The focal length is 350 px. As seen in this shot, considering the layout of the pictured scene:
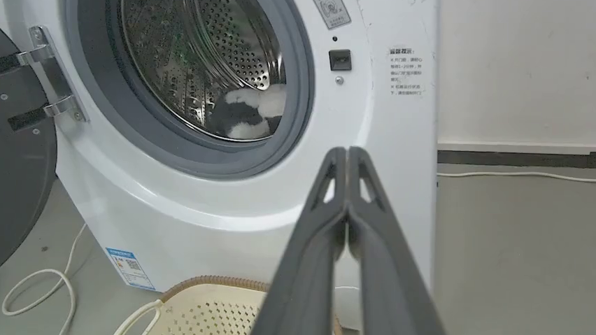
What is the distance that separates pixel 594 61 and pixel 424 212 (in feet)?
2.092

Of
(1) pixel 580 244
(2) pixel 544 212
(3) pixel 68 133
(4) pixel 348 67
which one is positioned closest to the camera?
(4) pixel 348 67

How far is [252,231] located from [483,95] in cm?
64.7

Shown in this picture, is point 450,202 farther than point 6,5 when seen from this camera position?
Yes

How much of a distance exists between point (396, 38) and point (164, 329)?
1.759ft

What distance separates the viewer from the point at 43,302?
0.818m

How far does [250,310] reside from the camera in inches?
22.52

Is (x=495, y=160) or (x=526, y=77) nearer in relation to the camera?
(x=526, y=77)

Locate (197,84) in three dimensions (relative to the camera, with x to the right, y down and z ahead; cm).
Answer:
(-18.7, -15.5, 65.2)

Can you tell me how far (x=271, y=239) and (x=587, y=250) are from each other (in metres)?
0.623

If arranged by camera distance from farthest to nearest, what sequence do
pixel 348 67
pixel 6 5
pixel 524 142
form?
1. pixel 524 142
2. pixel 6 5
3. pixel 348 67

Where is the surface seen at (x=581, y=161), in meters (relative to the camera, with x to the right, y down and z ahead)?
(0.711, -0.010, 0.775)

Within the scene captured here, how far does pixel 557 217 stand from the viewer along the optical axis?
701 mm

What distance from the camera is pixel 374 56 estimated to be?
0.306 meters

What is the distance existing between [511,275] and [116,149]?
724mm

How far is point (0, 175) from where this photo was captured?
0.481 m

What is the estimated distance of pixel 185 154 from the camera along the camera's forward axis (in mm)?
528

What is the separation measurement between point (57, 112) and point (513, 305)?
0.784 meters

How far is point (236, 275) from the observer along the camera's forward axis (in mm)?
595

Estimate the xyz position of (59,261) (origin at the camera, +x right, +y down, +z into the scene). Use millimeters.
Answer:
(-591, 231, 927)

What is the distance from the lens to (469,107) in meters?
0.819

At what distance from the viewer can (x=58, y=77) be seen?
0.499 metres

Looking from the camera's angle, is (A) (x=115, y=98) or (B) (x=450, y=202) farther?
(B) (x=450, y=202)
